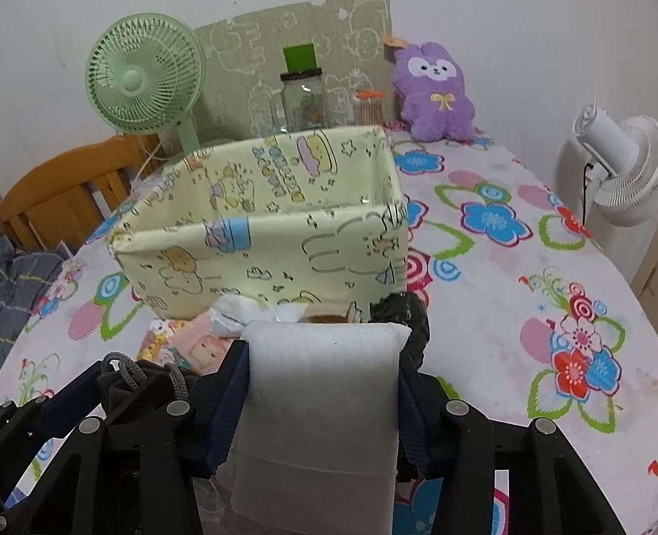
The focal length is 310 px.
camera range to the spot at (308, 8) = 442 mm
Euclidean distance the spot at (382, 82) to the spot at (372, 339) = 603 mm
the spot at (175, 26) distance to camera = 307 mm
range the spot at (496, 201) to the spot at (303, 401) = 323 mm
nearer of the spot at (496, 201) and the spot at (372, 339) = the spot at (372, 339)
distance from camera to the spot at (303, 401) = 100 mm
